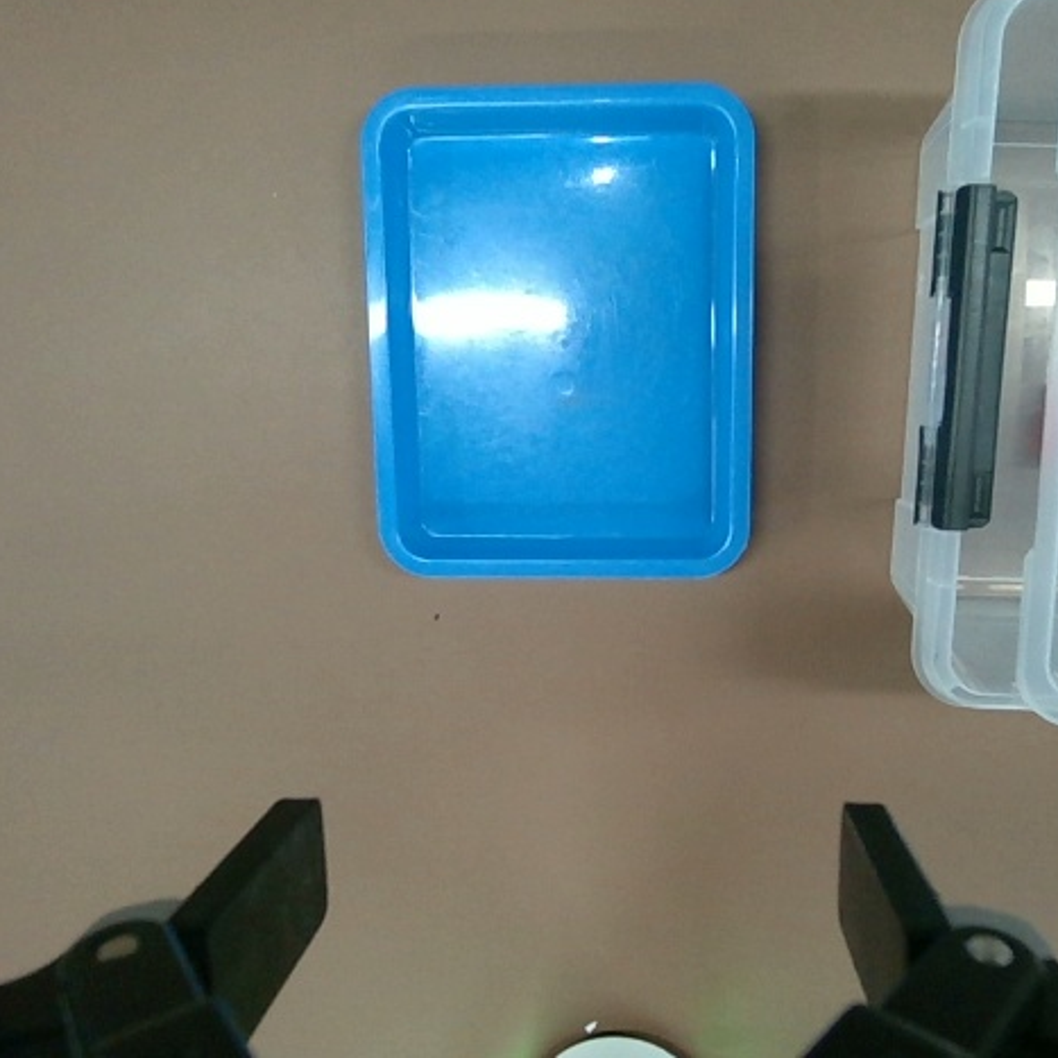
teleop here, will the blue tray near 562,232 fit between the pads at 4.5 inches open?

Nope.

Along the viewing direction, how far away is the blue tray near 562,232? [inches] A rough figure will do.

24

